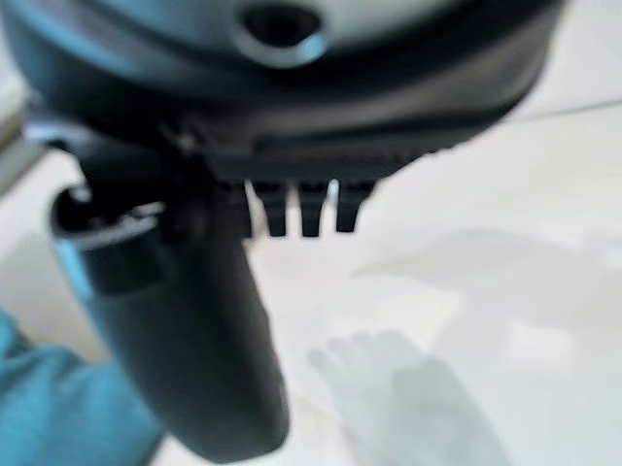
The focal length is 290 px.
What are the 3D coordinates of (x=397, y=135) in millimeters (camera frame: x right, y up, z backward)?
(18, 22, -60)

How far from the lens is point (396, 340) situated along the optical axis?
0.243 m

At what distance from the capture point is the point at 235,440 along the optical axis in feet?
0.331

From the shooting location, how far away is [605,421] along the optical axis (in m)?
0.153

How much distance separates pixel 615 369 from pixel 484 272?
92 millimetres

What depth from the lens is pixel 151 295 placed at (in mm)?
65

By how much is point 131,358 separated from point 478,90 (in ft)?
0.326

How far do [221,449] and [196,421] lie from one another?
19 mm

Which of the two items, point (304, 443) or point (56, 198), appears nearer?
point (56, 198)

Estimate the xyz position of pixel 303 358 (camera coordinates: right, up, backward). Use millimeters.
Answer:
(-6, -114, -285)

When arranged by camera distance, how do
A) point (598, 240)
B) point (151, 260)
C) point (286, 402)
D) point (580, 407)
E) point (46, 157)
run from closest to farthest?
point (151, 260)
point (286, 402)
point (580, 407)
point (598, 240)
point (46, 157)

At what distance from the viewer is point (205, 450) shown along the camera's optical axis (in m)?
0.100

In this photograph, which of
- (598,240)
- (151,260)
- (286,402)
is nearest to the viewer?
(151,260)

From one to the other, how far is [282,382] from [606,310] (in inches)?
8.10

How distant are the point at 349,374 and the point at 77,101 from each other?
25.2cm

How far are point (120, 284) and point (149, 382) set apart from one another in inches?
1.38

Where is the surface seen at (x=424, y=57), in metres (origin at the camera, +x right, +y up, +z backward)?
(0.019, 0.030, -0.048)

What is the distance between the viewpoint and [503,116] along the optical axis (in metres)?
0.063

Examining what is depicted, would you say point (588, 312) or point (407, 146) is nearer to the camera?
point (407, 146)

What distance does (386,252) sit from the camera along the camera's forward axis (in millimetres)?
299

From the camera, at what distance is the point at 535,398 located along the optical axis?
175 millimetres

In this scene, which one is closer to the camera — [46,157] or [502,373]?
[502,373]

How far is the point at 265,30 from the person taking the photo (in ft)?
0.151
